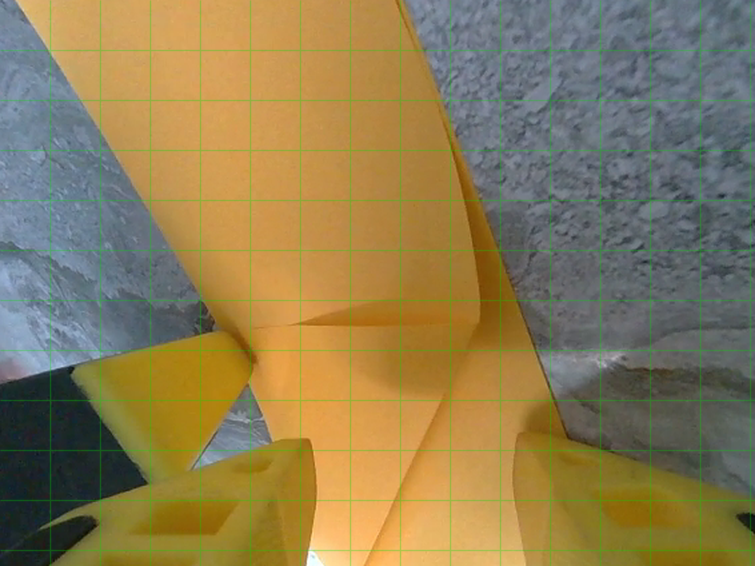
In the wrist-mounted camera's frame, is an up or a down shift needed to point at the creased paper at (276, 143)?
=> up
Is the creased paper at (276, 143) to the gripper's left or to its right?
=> left
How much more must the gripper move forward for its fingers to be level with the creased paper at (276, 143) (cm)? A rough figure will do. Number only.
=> 3
